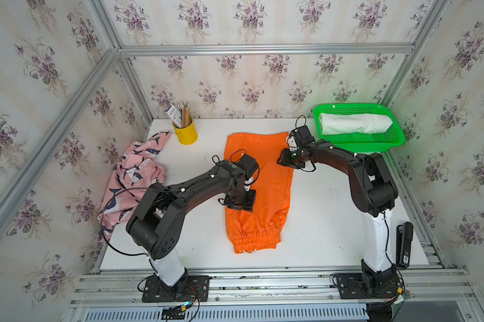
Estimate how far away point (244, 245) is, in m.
0.796
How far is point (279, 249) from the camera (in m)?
0.826
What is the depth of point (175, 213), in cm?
45.4
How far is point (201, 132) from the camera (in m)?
1.184
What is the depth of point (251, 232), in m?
0.835
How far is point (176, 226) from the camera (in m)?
0.458
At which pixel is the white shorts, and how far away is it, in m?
(329, 123), 1.127 m
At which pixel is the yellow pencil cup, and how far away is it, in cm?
(187, 135), 106.5 cm
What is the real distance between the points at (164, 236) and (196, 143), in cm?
69.3
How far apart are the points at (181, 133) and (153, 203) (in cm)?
61.5
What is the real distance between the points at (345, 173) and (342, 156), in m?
0.044
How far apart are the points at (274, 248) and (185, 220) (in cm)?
45.2
